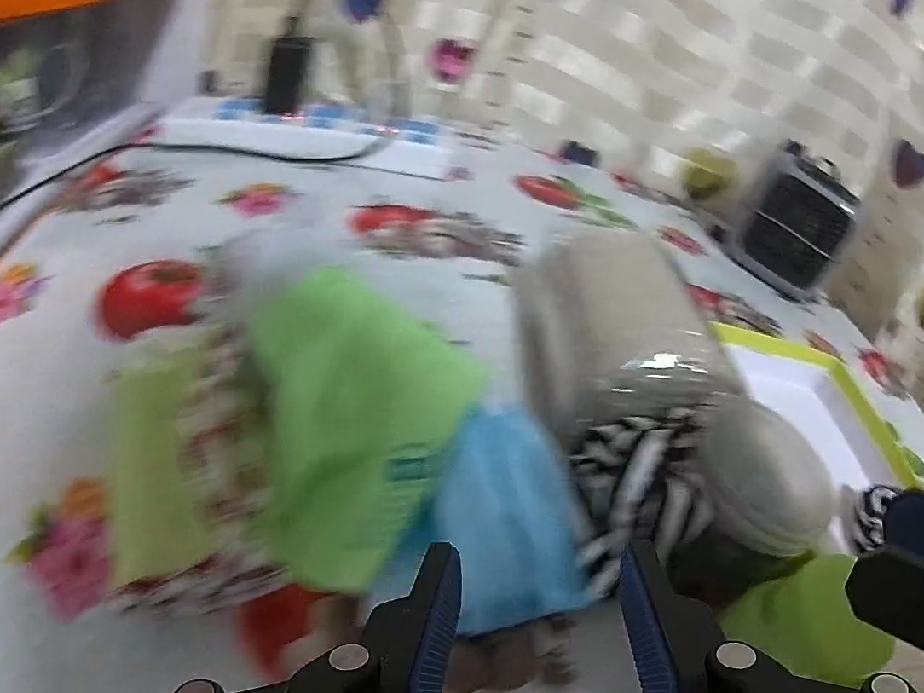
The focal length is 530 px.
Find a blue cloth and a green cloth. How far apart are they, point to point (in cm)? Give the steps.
Blue cloth: at (502, 505), depth ≈ 17.6 cm
Green cloth: at (156, 528), depth ≈ 11.9 cm
Offset across the image ≈ 9.7 cm
Depth offset = 17.6 − 11.9 = 5.7 cm
Total distance = √(offset across the image² + depth offset²) = √(9.7² + 5.7²) = 11.3 cm
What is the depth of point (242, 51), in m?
0.373
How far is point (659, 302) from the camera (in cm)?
22.7
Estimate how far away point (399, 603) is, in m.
0.094
